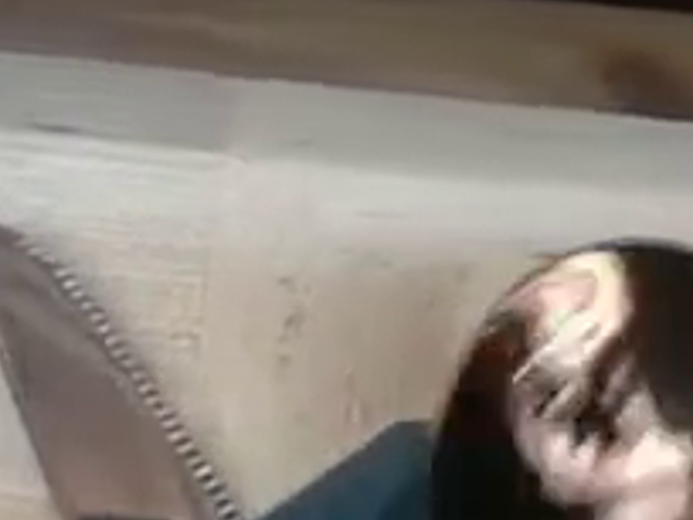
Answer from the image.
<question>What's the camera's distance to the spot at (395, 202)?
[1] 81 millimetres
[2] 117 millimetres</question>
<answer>2</answer>
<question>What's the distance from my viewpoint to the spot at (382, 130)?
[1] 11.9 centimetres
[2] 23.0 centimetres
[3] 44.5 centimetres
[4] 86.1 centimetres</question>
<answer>1</answer>
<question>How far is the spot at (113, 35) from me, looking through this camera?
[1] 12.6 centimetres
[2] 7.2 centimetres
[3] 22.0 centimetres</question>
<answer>1</answer>
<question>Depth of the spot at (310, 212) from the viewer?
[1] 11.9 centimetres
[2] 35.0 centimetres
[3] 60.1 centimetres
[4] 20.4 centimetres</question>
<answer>1</answer>
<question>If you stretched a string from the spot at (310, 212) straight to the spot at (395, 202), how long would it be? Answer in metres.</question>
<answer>0.009 metres</answer>
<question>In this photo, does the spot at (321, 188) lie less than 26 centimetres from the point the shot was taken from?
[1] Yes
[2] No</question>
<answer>1</answer>
